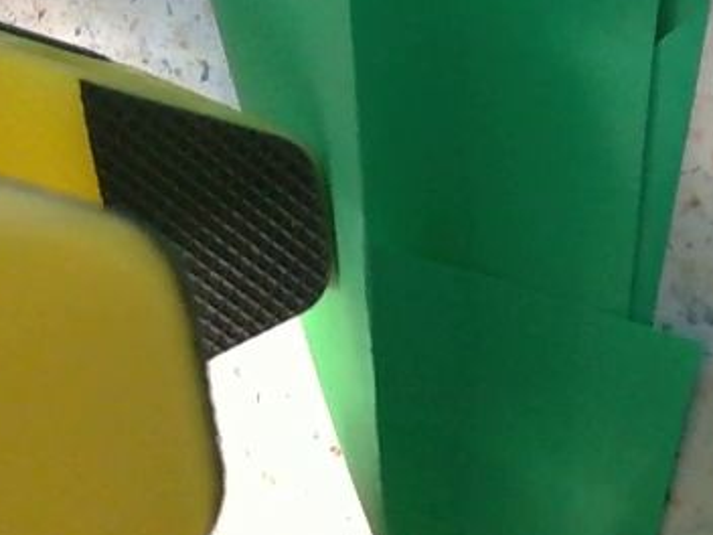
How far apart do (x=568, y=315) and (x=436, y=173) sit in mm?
21

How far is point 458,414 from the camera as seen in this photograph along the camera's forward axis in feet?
0.285

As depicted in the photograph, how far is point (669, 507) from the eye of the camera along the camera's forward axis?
0.275 feet

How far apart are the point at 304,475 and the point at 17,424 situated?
0.108 meters

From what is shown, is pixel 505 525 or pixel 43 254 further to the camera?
pixel 505 525

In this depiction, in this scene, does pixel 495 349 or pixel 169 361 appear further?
pixel 495 349

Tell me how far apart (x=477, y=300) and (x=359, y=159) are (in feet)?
0.065

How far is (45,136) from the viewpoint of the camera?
74 mm

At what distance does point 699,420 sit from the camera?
8.1 cm

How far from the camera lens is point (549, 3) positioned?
82mm

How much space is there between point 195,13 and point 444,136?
0.244 feet

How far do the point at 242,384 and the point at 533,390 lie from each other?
69 millimetres

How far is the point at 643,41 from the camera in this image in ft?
0.260

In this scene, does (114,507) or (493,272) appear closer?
(114,507)

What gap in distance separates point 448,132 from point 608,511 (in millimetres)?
46

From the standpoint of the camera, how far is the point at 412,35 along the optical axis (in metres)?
0.085

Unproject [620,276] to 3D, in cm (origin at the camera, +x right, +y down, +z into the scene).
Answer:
(2.8, 0.1, 8.3)

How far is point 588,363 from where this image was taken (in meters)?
0.084

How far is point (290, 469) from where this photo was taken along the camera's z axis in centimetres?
13.3

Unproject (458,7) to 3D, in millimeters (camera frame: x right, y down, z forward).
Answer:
(11, -27, 84)

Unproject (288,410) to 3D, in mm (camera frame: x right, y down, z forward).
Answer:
(-11, 24, 133)
